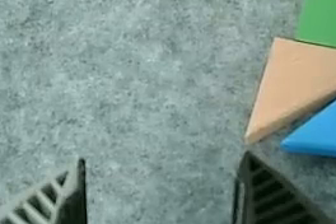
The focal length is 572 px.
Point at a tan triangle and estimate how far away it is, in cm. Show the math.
Position in the image: (306, 84)
Endpoints: (282, 38), (320, 106)
Size in the image = √((320 - 282)² + (106 - 38)²) = 78 px
Actual size ≈ 2.2 cm
Distance from the camera = focal length · actual size / size in the image = 572 · 2.2 / 78 = 16.1 cm
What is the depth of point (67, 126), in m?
0.181
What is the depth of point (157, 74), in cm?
18.2
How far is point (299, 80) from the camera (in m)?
0.162
